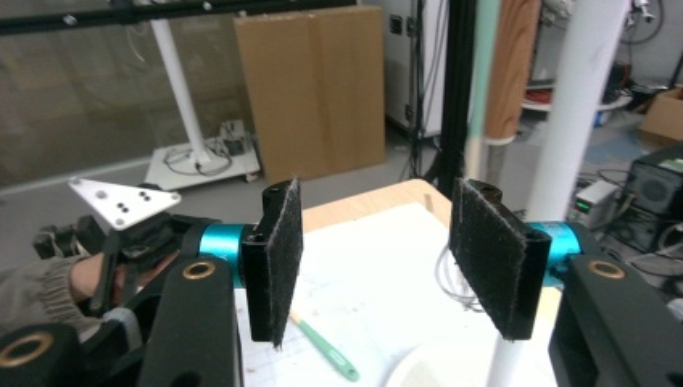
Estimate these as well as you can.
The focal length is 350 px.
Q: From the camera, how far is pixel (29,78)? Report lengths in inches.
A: 79.1 in
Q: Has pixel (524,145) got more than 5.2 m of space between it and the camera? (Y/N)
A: N
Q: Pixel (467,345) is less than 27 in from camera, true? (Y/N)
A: Y
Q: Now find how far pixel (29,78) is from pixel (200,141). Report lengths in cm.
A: 100.3 cm
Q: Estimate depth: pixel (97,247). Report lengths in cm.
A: 161.9 cm
